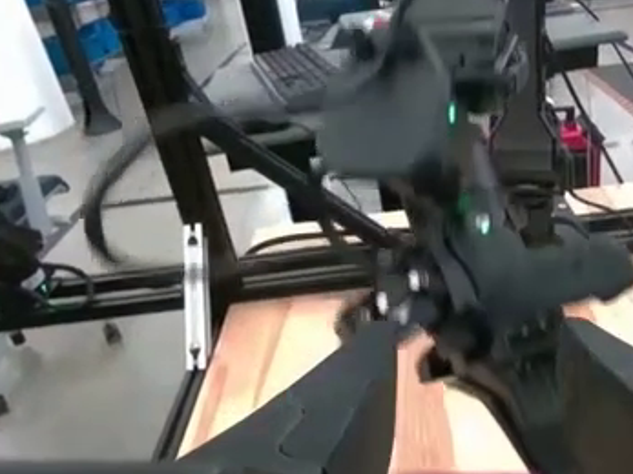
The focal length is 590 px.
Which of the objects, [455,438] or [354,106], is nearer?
[354,106]

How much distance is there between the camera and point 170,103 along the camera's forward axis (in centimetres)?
60.6

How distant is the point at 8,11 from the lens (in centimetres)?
398.7

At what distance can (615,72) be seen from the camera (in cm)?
398.7

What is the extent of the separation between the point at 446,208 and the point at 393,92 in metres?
0.06

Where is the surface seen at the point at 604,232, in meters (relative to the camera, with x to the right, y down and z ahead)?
(0.352, -0.006, 0.671)

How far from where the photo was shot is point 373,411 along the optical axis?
0.259 feet

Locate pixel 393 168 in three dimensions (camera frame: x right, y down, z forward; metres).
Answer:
(0.033, -0.029, 0.249)

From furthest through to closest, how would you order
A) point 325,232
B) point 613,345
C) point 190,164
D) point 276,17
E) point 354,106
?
1. point 276,17
2. point 325,232
3. point 190,164
4. point 354,106
5. point 613,345

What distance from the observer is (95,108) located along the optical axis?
4.54 metres

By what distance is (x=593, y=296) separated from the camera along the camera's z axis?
23.5cm

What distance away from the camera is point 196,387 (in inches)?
23.82

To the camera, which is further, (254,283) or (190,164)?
(254,283)

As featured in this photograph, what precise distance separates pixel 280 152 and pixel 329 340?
0.48 m

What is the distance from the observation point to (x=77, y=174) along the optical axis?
3.87m

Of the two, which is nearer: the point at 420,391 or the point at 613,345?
the point at 613,345

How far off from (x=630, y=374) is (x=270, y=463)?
0.158ft

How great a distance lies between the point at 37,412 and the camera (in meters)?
1.95

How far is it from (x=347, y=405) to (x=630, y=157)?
3147 millimetres

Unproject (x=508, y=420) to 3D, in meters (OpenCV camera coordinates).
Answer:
(0.096, 0.092, 0.283)

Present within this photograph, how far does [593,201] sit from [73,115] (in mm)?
4716

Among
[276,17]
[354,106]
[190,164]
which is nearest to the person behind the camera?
[354,106]

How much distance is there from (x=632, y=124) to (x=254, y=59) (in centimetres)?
252.8
